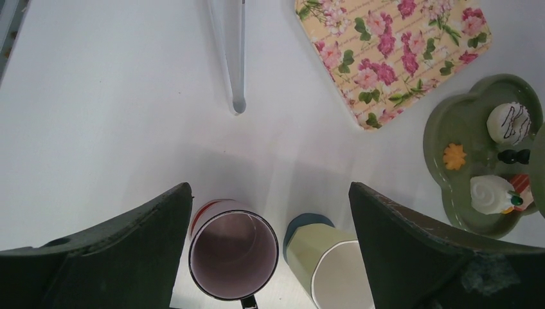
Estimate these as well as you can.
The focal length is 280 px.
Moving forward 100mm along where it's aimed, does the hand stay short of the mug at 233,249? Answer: no
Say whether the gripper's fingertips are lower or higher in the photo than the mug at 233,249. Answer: higher
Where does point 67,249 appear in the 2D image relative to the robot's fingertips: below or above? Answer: below
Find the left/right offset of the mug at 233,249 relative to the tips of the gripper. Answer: left 49mm
